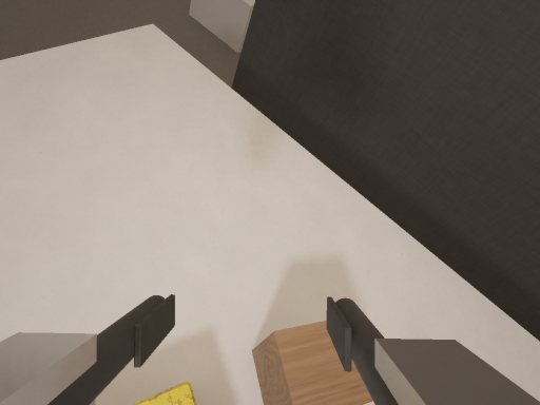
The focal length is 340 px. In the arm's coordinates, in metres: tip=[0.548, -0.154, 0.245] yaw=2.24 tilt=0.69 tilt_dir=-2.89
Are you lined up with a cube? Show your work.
Cube: at (306, 369)
Going straight down, the gripper lands at: (198, 373)
Gap right in the picture ≈ 0.067 m
Gap up in the picture ≈ -0.002 m
Picture right, in the arm's axes = (cos(yaw), sin(yaw)) = (cos(2.24), sin(2.24)) = (-0.620, 0.784)
Picture up, in the arm's axes = (-sin(yaw), cos(yaw)) = (-0.784, -0.620)
Move = gap right · picture right + gap up · picture up = 0.067 · (-0.620, 0.784) + (-0.002) · (-0.784, -0.620) = (-0.040, 0.054) m
Goal = tip + move = (0.548, -0.154) + (-0.040, 0.054) = (0.508, -0.100) m
Length of the move = √((-0.040)² + 0.054²) = 0.067 m
Lined up (within 0.02 m)? 0.067 ≥ 0.02, so no
